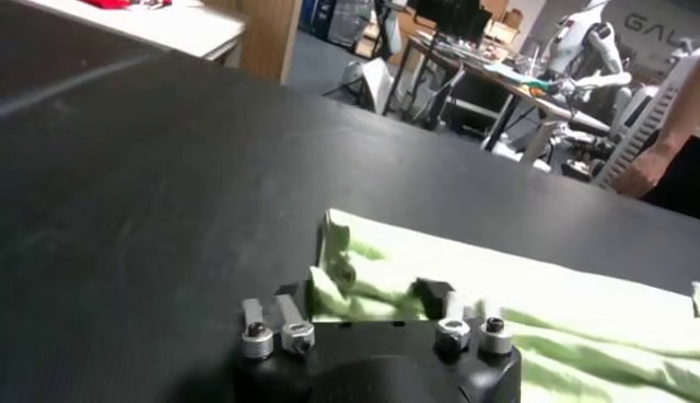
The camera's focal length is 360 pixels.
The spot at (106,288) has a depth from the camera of 0.185 meters.
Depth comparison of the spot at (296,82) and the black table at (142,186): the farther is the spot at (296,82).
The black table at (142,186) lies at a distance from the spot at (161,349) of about 0.140 meters.
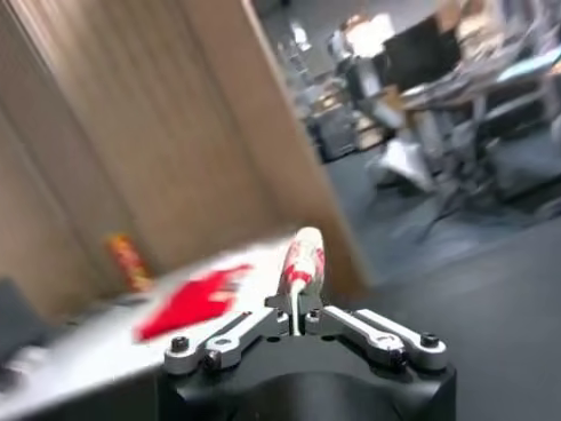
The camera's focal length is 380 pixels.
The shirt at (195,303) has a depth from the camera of 0.883 meters.
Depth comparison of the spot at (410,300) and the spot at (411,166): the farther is the spot at (411,166).
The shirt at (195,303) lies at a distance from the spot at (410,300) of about 0.515 meters.
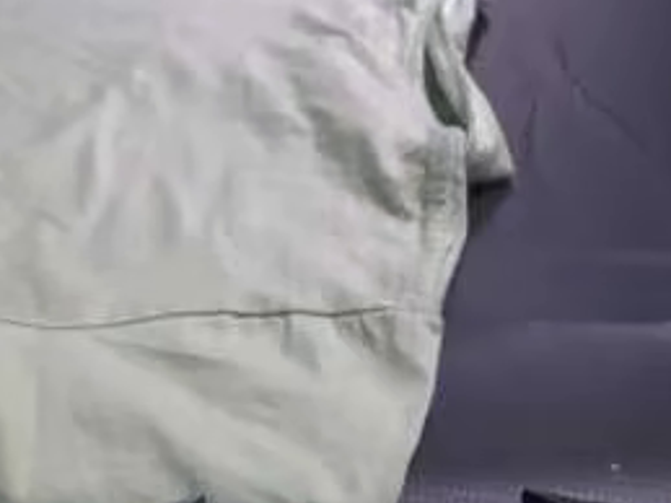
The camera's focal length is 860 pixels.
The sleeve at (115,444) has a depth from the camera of 0.256 meters.
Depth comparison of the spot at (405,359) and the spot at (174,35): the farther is the spot at (174,35).
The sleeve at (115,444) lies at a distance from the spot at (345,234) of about 0.120 meters.
